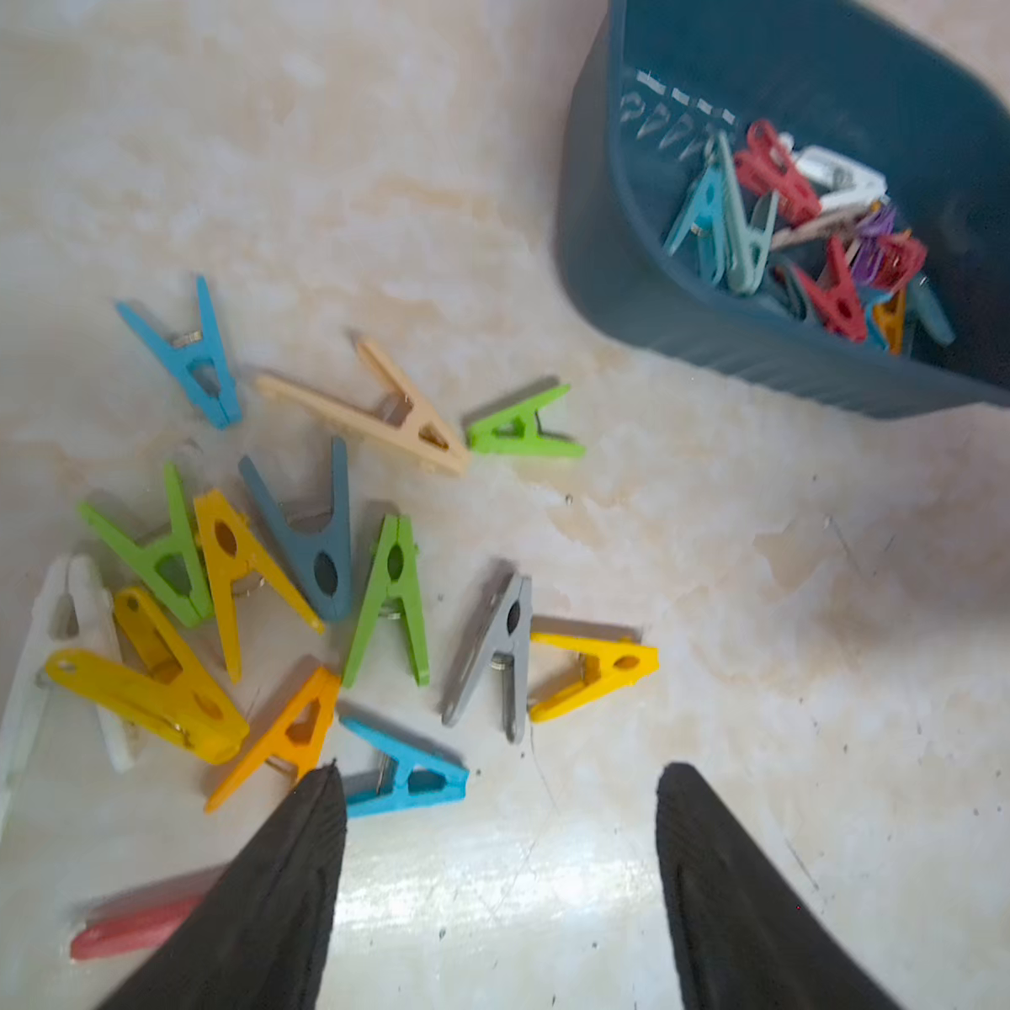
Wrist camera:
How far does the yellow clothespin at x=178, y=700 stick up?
approx. 2.3 cm
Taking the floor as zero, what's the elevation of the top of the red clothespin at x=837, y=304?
approx. 2.8 cm
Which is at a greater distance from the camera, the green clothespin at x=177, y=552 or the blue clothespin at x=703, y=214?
the blue clothespin
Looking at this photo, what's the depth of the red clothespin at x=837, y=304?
approx. 27.7 cm
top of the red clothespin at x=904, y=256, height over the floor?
approx. 2.8 cm
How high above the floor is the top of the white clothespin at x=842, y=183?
approx. 1.7 cm
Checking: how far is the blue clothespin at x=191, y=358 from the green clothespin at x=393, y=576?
approx. 9.6 cm
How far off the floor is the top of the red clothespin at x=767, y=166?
approx. 1.6 cm
